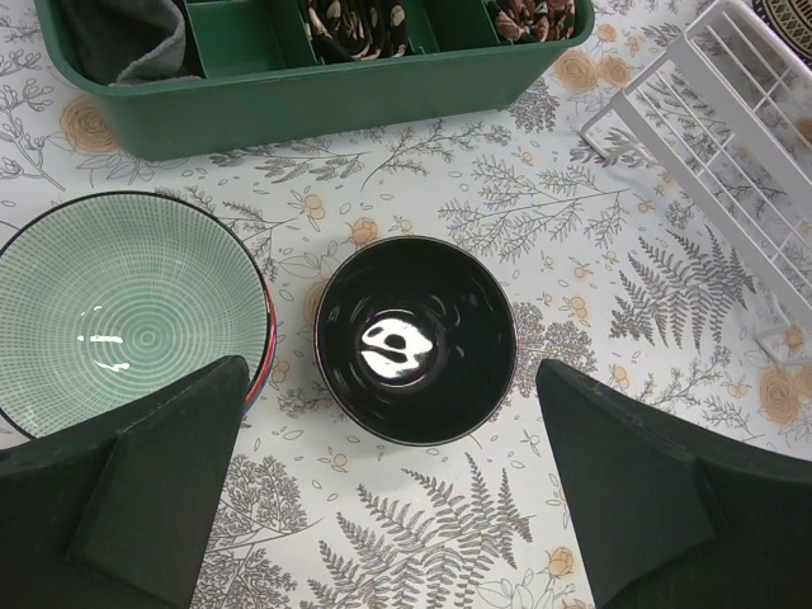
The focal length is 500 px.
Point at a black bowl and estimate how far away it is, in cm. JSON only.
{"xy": [415, 339], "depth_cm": 30.7}
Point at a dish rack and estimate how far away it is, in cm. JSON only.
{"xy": [720, 107], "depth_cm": 30.1}
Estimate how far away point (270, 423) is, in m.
0.291
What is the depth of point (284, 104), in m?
0.276
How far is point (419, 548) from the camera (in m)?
0.298
